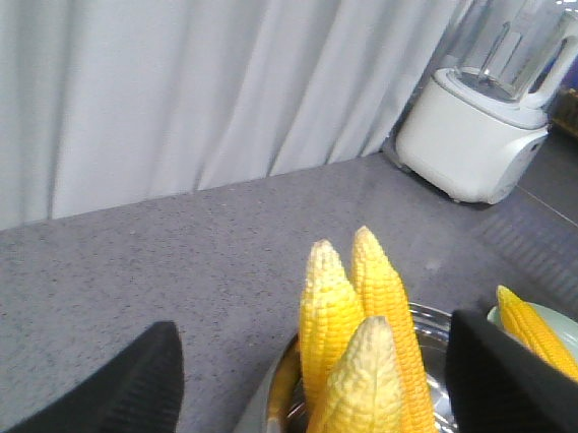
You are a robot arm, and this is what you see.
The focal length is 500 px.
Gripper-to-corn at (352, 427) alignment offset, please.
It needs 1.9 cm right and 10.5 cm down.
How much approach distance remains between the fingertips and the corn at (352, 427)?
Around 8.5 cm to go.
